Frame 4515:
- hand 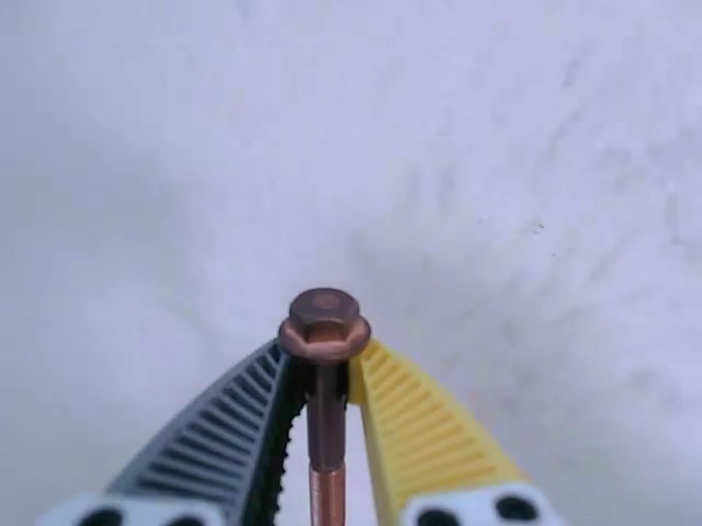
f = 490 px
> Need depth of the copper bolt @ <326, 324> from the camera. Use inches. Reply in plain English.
It's 4.5 inches away.
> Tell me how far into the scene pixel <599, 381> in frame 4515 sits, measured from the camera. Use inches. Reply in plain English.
Looks like 8.4 inches.
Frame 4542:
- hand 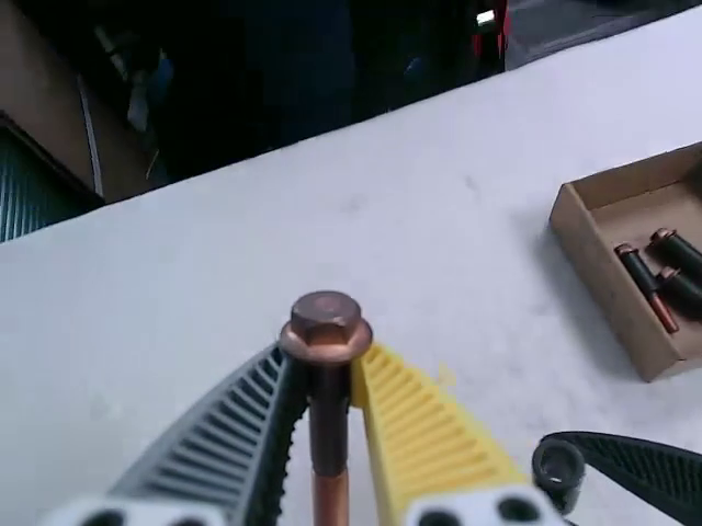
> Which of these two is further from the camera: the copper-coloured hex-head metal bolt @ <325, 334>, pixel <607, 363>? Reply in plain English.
The farther one is pixel <607, 363>.
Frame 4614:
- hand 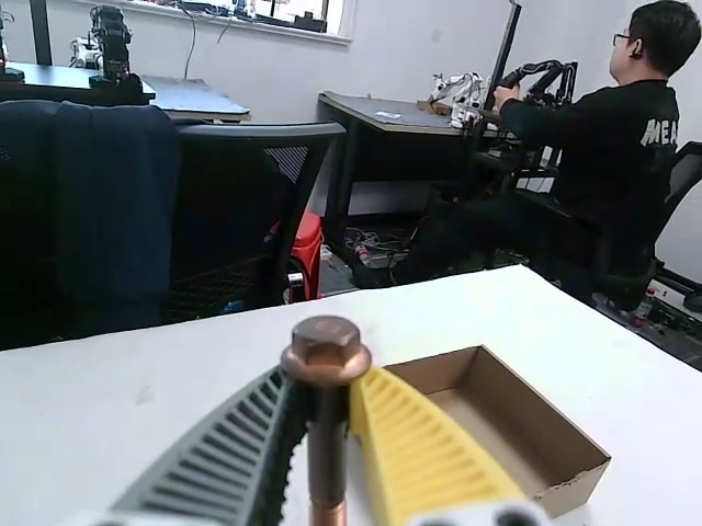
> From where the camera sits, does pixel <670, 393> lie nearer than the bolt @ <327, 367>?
No
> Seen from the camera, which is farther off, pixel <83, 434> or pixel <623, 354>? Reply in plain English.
My answer is pixel <623, 354>.
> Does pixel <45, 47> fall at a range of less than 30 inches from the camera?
No
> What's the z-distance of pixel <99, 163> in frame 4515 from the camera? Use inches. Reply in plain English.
It's 7.7 inches away.
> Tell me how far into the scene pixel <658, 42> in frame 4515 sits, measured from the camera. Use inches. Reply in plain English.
Around 6.7 inches.
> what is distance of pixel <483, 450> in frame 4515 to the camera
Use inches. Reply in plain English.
Depth: 3.5 inches.
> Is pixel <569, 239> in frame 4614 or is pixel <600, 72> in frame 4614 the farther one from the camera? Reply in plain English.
The more distant is pixel <600, 72> in frame 4614.
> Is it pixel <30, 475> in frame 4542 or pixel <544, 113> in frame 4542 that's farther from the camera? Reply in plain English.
That would be pixel <544, 113> in frame 4542.
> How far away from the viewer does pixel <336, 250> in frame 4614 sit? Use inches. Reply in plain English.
Close to 98.3 inches.
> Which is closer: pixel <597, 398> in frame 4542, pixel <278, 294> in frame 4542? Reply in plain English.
Pixel <597, 398> in frame 4542, by the look of it.
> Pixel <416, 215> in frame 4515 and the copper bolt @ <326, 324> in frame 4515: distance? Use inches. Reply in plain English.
3.6 inches
